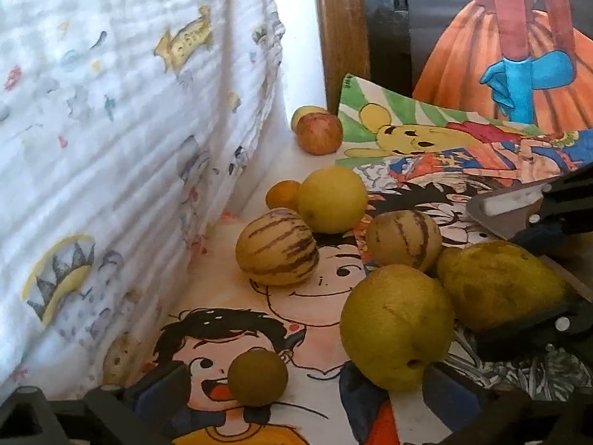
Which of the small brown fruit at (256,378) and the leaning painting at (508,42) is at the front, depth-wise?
the small brown fruit
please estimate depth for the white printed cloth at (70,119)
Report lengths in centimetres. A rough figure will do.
10 centimetres
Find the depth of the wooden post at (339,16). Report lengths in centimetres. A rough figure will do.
50 centimetres
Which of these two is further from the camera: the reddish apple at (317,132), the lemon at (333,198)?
the reddish apple
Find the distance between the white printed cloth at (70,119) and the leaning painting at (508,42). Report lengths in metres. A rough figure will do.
0.90 metres
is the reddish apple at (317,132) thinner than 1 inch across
nope
